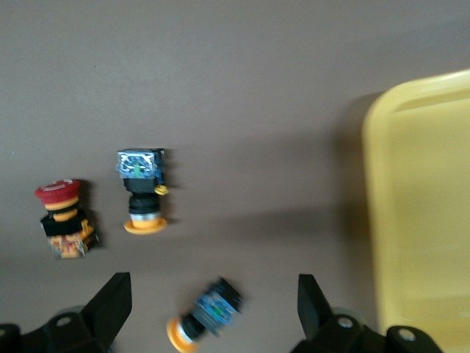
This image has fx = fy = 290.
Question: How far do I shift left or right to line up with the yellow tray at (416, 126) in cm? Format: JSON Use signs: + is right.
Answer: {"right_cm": 17.1}

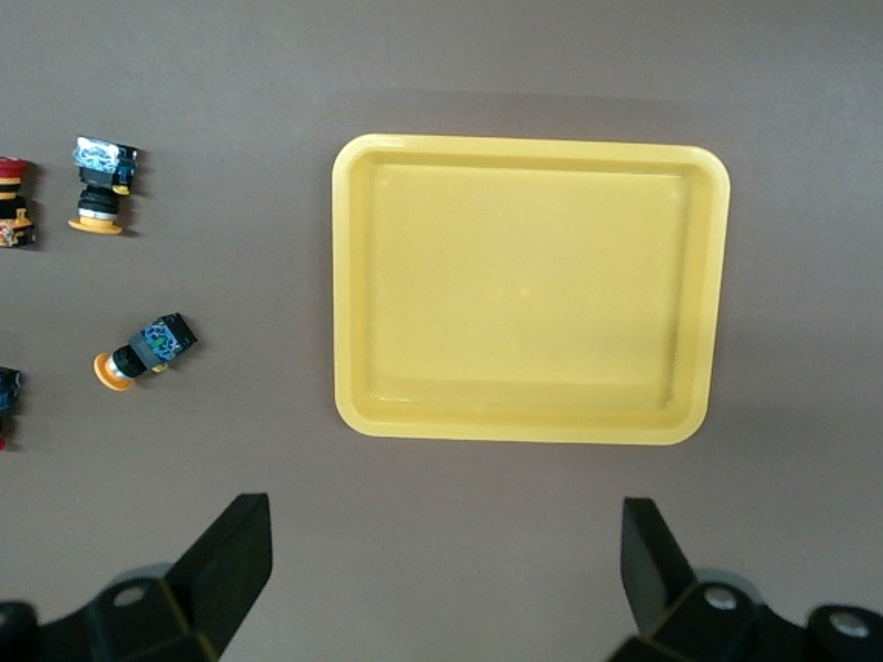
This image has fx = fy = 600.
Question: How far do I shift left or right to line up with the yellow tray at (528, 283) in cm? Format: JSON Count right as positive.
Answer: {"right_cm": 4.6}

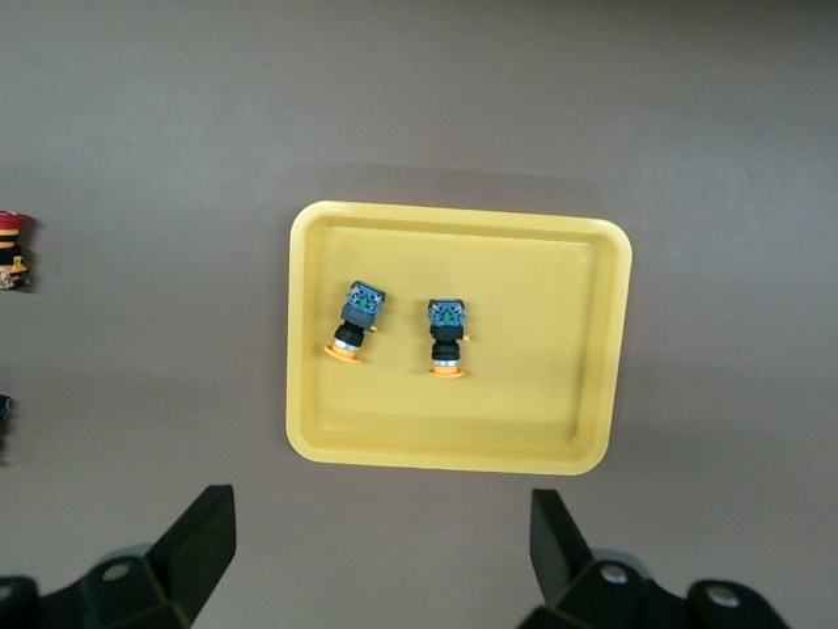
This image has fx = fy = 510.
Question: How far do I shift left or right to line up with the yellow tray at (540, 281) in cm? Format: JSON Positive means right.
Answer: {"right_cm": 13.6}

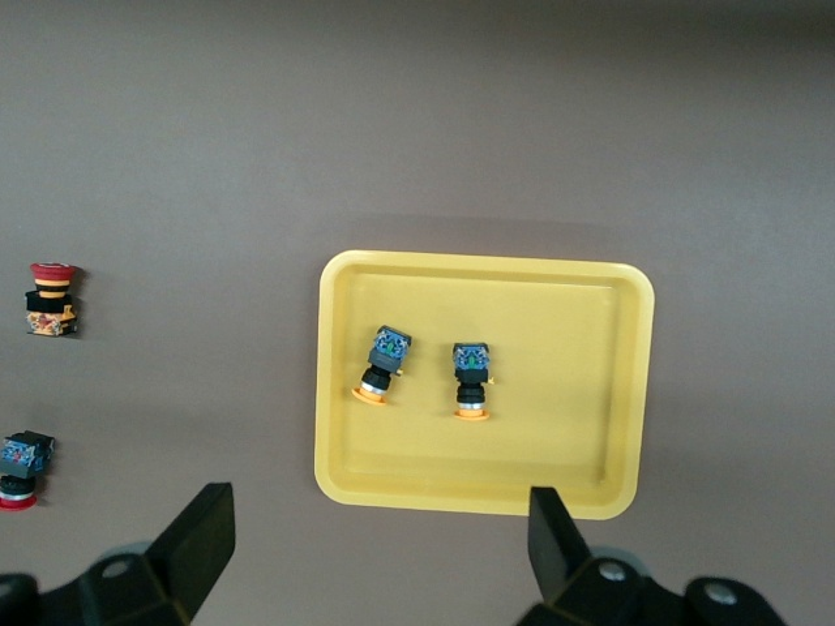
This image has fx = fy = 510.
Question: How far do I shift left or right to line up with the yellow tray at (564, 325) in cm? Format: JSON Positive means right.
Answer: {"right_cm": 16.5}

